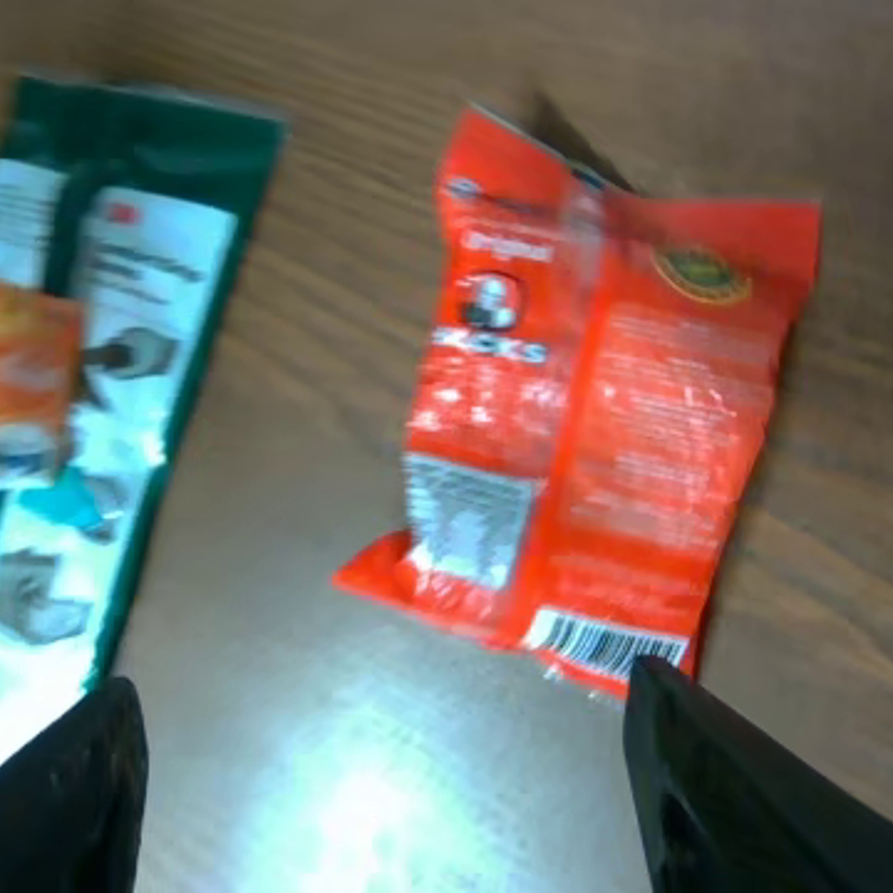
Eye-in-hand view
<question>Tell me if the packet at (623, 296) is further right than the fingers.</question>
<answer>Yes.</answer>
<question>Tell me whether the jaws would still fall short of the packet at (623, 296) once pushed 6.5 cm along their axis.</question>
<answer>Yes.</answer>
